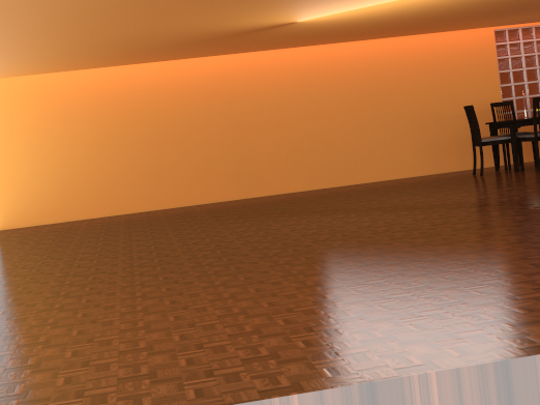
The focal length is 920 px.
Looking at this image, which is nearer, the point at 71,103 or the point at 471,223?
the point at 471,223

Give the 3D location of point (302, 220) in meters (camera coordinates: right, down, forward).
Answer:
(0.27, 0.15, 7.72)

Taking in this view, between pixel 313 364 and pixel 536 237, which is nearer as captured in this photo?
pixel 313 364

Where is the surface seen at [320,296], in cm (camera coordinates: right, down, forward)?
(23, 42, 418)

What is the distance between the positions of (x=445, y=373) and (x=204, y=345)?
1.05 meters

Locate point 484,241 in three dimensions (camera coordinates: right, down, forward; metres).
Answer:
(1.22, 0.22, 5.25)

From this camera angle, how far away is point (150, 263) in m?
6.06

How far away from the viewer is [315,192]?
35.6ft

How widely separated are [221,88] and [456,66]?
117 inches

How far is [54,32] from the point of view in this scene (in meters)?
6.97

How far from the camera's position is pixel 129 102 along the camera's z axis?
10.8 m

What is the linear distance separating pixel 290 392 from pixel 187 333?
1.08m

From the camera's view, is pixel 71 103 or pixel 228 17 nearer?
pixel 228 17

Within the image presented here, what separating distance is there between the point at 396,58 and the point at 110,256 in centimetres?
575

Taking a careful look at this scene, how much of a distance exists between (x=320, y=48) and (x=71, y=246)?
15.1 feet

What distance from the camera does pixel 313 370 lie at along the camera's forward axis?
294 cm

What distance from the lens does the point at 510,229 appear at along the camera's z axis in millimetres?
5636

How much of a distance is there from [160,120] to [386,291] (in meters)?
7.17

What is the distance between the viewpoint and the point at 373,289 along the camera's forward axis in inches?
165

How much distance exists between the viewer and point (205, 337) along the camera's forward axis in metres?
3.62

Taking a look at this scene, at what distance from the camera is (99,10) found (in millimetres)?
6155

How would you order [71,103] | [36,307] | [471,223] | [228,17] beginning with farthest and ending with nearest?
[71,103]
[228,17]
[471,223]
[36,307]

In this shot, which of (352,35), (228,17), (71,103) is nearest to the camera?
(228,17)
